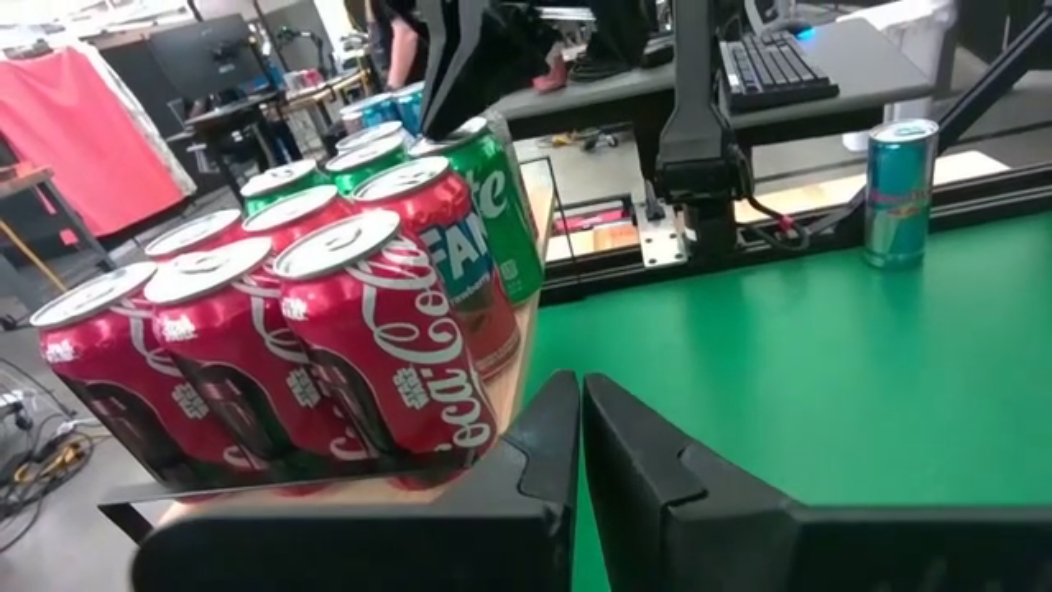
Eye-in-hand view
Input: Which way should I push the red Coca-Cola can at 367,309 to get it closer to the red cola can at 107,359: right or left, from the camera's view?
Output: left
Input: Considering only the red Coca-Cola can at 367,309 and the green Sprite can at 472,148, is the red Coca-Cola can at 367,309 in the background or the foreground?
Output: the foreground
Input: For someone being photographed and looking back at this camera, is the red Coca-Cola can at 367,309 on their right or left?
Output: right
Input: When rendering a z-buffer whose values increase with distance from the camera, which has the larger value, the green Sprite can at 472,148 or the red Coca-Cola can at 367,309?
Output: the green Sprite can
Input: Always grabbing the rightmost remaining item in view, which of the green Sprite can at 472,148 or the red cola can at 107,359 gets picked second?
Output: the red cola can
